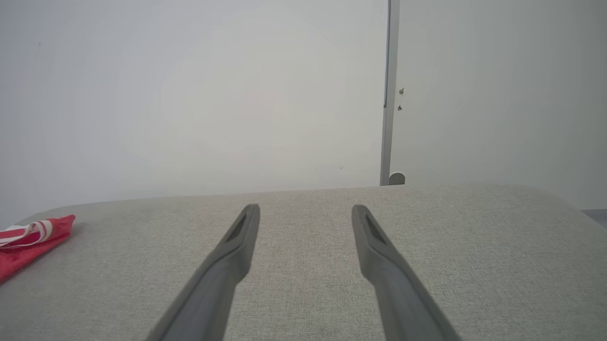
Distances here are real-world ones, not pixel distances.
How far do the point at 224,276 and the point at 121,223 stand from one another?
0.446 metres

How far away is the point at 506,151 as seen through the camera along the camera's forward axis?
602 millimetres

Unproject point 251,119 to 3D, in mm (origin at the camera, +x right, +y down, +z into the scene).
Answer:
(-122, -120, 558)

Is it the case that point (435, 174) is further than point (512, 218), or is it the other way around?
point (435, 174)

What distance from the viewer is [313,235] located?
0.309 metres

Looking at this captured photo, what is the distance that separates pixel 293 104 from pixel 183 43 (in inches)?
10.40

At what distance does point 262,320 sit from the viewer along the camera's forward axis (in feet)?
0.712

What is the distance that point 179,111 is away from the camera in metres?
0.557

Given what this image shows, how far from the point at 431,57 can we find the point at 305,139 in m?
0.338

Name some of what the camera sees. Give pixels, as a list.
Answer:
- garment (32,238)

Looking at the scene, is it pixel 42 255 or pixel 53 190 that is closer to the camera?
pixel 42 255

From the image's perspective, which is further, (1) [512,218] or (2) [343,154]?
(2) [343,154]

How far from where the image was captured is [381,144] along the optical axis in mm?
568

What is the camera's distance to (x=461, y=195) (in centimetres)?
36.4

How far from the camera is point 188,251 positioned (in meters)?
0.310

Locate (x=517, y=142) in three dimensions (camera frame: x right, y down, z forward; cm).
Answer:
(55.6, -7.0, 58.8)

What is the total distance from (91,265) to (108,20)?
492mm

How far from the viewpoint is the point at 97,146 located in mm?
610
